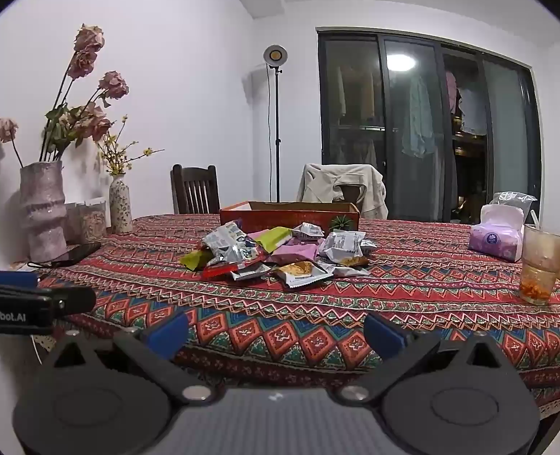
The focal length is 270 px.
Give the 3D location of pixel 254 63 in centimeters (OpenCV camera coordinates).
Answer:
(-21.6, -145.8, 205.8)

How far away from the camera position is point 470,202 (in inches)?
123.94

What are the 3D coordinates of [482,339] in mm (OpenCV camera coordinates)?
(67, 35, 64)

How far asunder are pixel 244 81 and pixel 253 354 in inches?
85.95

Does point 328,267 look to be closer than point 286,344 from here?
No

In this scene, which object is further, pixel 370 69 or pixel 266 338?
pixel 370 69

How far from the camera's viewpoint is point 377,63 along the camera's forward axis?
6.510 ft

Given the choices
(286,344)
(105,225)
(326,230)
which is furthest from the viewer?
(105,225)

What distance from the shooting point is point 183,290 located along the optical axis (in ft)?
1.100

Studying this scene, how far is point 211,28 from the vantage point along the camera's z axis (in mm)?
1351

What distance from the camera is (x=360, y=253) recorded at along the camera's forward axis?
0.434 meters

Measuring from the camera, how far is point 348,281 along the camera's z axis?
363mm

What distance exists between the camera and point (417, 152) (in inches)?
86.47

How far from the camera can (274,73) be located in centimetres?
189.9

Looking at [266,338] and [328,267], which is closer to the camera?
[266,338]

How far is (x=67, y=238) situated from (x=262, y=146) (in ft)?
5.937

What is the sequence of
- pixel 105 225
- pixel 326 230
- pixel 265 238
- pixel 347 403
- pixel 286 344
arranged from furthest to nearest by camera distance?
pixel 105 225 → pixel 326 230 → pixel 265 238 → pixel 286 344 → pixel 347 403

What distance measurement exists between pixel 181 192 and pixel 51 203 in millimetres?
747

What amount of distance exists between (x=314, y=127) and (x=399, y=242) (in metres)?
1.775

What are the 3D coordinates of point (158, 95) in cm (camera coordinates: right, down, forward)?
(-53.3, -60.3, 101.0)

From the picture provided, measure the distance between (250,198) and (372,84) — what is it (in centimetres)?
149.6

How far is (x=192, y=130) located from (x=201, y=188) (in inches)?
12.67

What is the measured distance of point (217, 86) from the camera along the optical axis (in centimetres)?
153.5
